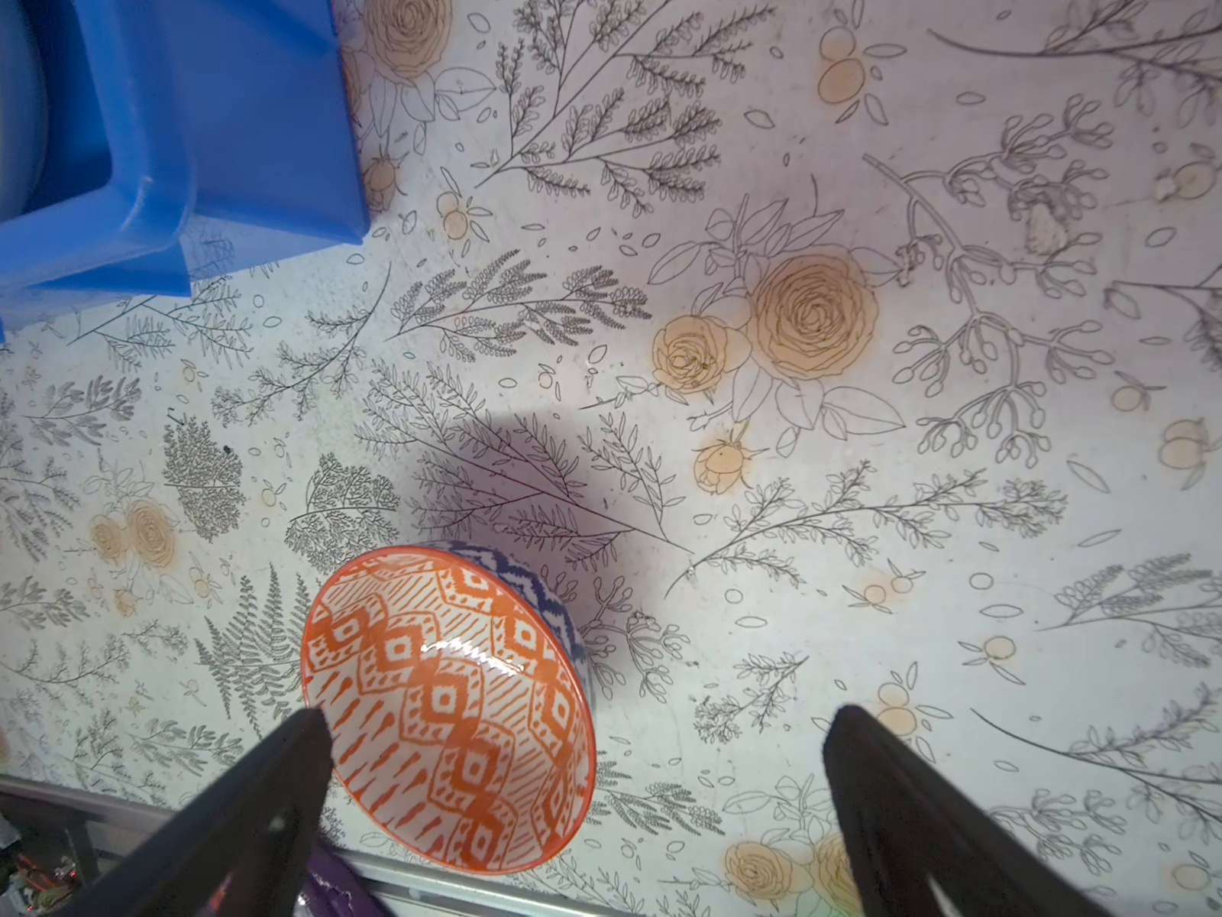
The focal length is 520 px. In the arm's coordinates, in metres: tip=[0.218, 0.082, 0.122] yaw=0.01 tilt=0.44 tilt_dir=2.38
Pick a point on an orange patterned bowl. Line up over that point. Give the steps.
Orange patterned bowl: pixel (447, 715)
Going straight down, the gripper lands at: (666, 536)
Offset right in the image ≈ -0.090 m
Offset up in the image ≈ -0.081 m
Image right, in the arm's axes = (cos(yaw), sin(yaw)) = (cos(0.01), sin(0.01)) = (1.000, 0.010)
Image up, in the arm's axes = (-sin(yaw), cos(yaw)) = (-0.010, 1.000)
Move = offset right · image right + offset up · image up = -0.090 · (1.000, 0.010) + (-0.081) · (-0.010, 1.000) = (-0.089, -0.082) m
Goal = tip + move = (0.218, 0.082) + (-0.089, -0.082) = (0.129, 0.000) m
Distance to move = √((-0.089)² + (-0.082)²) = 0.121 m
Already lined up (within 0.02 m)? 0.121 ≥ 0.02, so no
